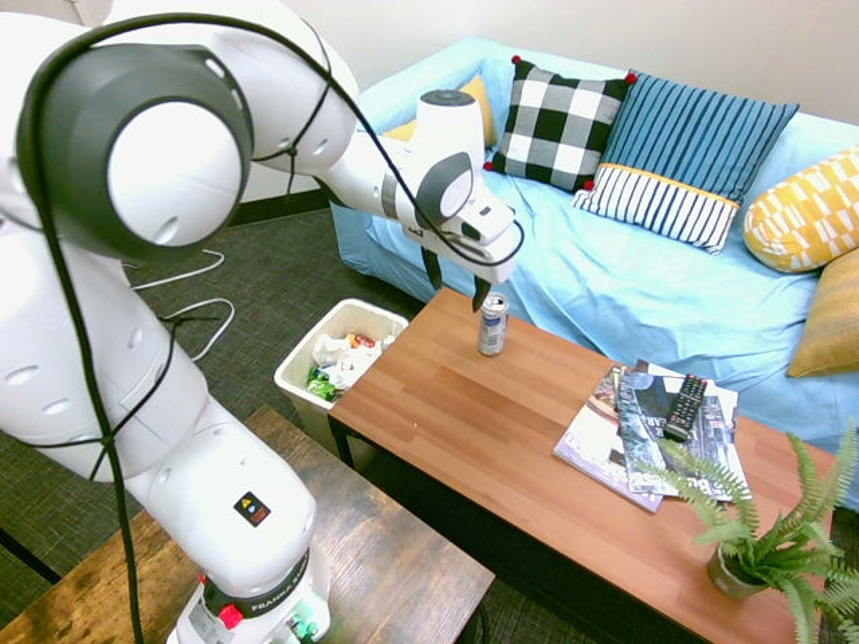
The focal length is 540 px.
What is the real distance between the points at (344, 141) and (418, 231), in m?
0.42
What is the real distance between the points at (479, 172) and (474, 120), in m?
0.08
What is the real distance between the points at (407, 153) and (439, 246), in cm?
22.3
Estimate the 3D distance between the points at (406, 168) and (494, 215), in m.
0.17
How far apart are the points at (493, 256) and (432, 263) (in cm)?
16.7
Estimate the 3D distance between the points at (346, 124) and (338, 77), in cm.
3.5
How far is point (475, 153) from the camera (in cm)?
68.7
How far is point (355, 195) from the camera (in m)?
0.67
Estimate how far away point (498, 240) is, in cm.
74.8
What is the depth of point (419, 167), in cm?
62.1
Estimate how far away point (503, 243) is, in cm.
75.3
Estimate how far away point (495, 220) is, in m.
0.73
